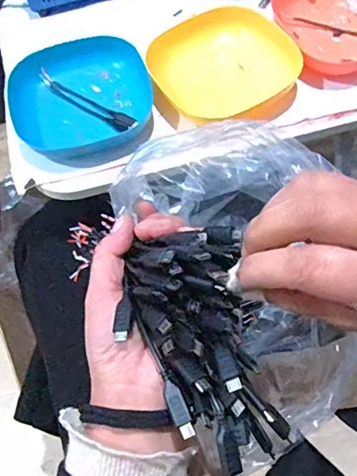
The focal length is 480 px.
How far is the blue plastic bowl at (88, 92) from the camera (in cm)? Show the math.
Endpoints: (6, 100), (152, 100)
True span ≈ 14.8 cm
Span in the image = 152 − 6 = 146 px
Depth = focal length × true span ÷ span in the image = 480 × 14.8 ÷ 146 = 48.7 cm
